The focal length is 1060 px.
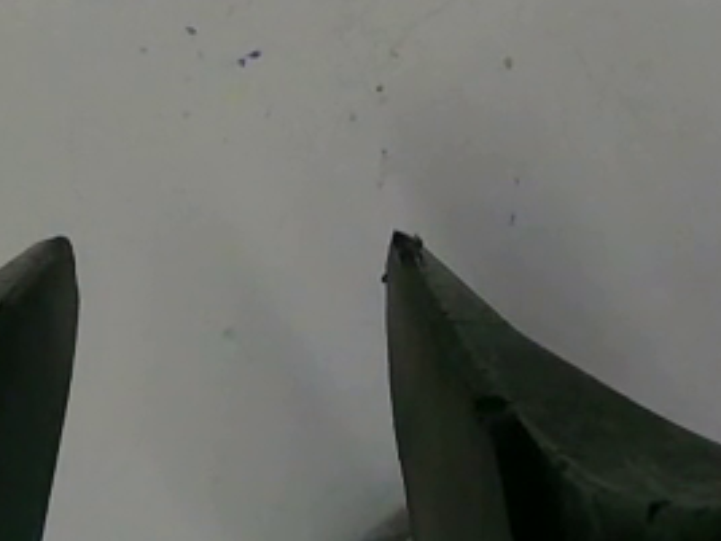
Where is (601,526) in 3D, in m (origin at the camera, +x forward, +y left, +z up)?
(0.059, -0.013, -0.013)

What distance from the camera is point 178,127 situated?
266mm

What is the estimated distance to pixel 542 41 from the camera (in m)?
0.255

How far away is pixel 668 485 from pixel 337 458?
0.232m

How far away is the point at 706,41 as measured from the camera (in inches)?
9.99

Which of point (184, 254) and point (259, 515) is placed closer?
point (184, 254)

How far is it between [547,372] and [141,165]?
0.621 feet

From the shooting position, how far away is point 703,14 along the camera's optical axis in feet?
0.824

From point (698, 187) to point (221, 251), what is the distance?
121 millimetres

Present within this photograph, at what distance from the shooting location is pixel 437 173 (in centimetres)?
26.8

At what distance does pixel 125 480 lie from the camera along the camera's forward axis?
0.305 meters

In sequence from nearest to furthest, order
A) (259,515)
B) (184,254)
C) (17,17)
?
(17,17)
(184,254)
(259,515)

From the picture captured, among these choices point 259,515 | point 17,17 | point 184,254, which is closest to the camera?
point 17,17

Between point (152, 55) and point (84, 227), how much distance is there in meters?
0.051

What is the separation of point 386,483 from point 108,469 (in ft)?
0.256

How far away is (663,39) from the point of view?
0.833ft

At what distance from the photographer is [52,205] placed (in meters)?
0.276

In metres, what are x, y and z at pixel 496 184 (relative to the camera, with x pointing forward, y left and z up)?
(0.269, -0.034, 0.022)

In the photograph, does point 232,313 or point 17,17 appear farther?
point 232,313

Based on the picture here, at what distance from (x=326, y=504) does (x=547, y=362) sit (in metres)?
0.211

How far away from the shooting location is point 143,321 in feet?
0.940

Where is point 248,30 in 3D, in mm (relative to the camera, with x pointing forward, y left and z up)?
(257, 28, 59)
